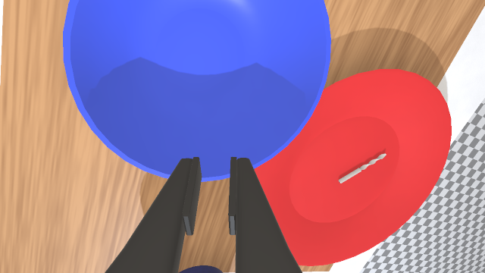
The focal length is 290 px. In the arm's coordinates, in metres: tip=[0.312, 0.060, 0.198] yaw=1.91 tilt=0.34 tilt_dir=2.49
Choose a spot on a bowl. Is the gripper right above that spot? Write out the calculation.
Bowl: pixel (196, 77)
Where the gripper would land: (184, 86)
Offset right in the image ≈ 0.008 m
Offset up in the image ≈ 0.006 m
Image right, in the arm's axes = (cos(yaw), sin(yaw)) = (cos(1.91), sin(1.91)) = (-0.333, 0.943)
Image up, in the arm's axes = (-sin(yaw), cos(yaw)) = (-0.943, -0.333)
Move = offset right · image right + offset up · image up = 0.008 · (-0.333, 0.943) + 0.006 · (-0.943, -0.333) = (-0.008, 0.006) m
New position = tip + move = (0.312, 0.060) + (-0.008, 0.006) = (0.304, 0.066) m
Distance to move = √((-0.008)² + 0.006²) = 0.010 m
Lined up (within 0.02 m)? 0.010 < 0.02, so yes
